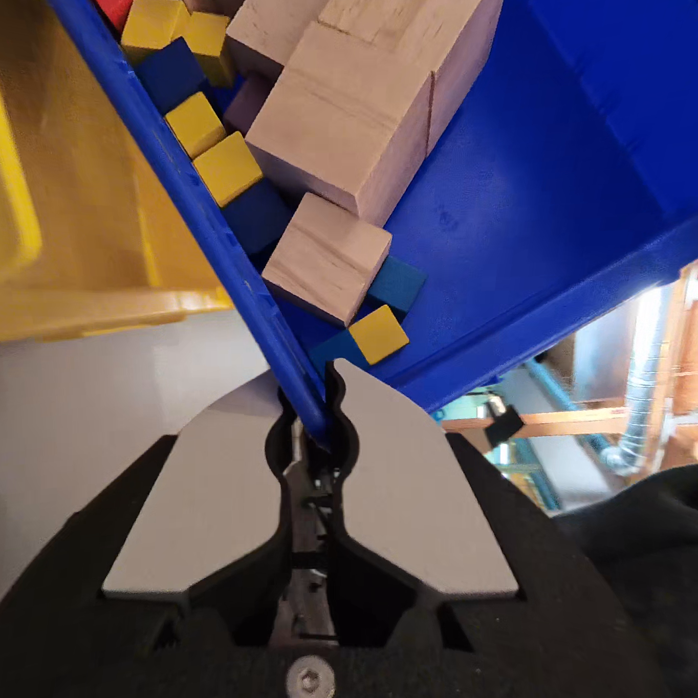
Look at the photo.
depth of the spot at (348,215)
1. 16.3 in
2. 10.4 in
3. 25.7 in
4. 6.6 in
4
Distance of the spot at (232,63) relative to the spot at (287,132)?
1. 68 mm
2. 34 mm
1
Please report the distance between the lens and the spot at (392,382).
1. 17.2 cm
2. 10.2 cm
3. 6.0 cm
1
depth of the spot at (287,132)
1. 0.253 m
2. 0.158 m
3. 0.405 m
2
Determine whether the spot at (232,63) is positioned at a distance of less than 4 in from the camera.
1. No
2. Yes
1
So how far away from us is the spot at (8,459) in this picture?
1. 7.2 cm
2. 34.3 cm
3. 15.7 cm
3
